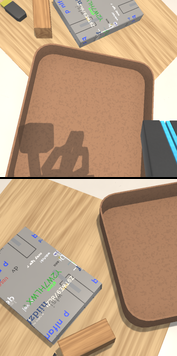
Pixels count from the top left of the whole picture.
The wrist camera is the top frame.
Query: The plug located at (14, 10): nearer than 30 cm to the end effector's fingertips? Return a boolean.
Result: False
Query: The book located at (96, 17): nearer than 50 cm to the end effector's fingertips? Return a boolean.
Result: True
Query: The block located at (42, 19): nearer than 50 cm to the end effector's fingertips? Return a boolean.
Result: True
